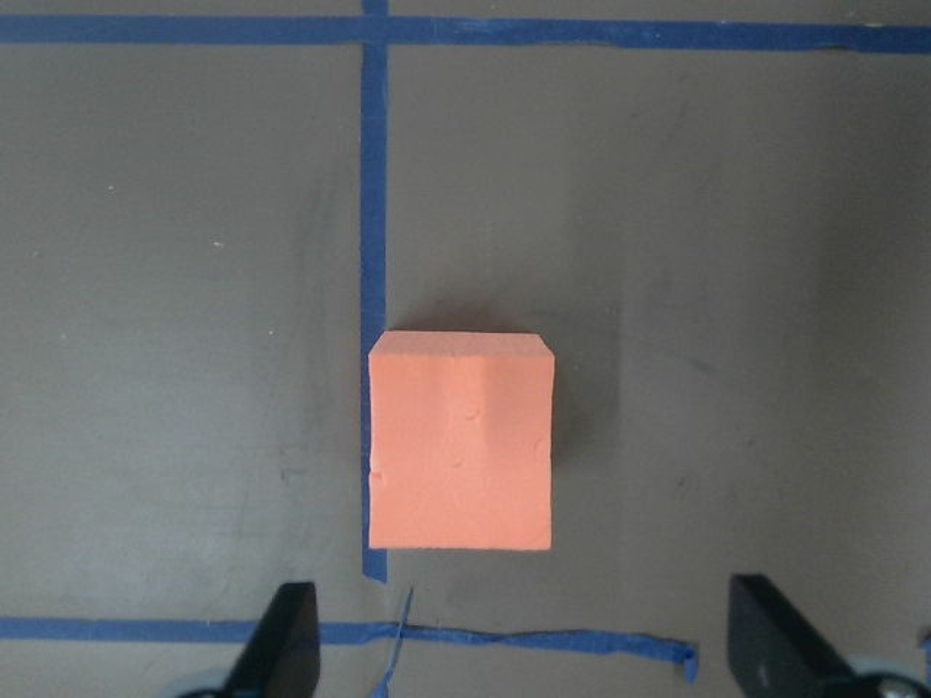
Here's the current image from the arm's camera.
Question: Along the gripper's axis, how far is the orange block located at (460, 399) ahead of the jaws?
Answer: Roughly 0.051 m ahead of the tips.

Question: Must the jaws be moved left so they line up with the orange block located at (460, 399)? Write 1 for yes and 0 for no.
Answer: 1

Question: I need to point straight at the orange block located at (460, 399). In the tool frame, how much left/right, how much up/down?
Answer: It's 0.015 m to the left and 0.038 m up.

